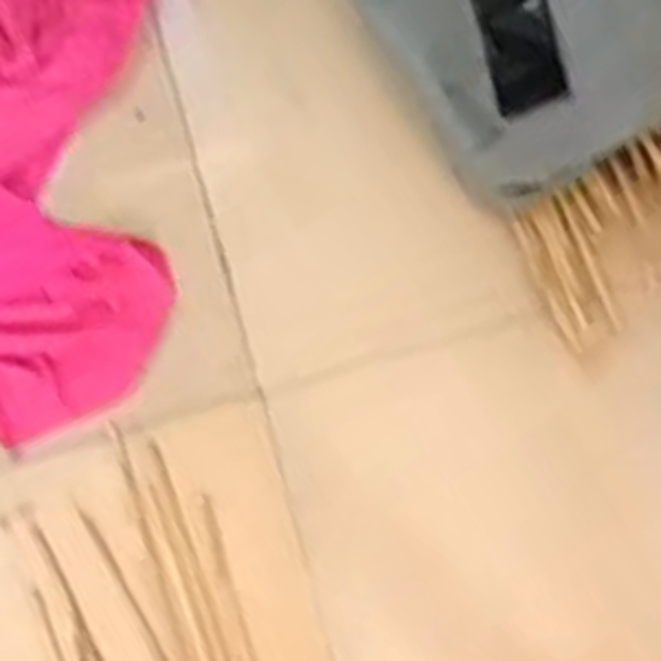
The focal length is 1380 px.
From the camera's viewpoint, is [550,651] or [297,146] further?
[297,146]

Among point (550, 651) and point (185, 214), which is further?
point (185, 214)

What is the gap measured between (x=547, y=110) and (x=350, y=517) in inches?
17.08

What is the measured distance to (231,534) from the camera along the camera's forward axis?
1.306 meters

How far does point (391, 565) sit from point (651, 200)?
42.9cm

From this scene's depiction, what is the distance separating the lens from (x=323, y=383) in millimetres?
1333

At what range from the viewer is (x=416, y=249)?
134.4 centimetres

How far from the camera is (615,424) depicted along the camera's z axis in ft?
4.241

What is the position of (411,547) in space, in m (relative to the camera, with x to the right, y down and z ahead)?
(0.076, 0.204, 1.293)

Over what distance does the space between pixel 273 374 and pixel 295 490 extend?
11.5 centimetres

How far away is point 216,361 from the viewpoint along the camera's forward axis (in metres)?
1.353

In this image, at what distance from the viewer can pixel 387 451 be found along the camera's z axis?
51.67 inches

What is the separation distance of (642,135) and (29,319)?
61.5 centimetres

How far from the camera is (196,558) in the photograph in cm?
130.1

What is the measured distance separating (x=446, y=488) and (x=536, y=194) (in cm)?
29.6

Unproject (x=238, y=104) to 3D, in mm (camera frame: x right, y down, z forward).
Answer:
(-90, -224, 1435)

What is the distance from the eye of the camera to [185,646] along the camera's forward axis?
1276 mm

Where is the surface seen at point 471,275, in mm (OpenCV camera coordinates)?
(135, -52, 1333)

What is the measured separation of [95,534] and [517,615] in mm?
402

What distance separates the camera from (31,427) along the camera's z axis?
134.6 centimetres
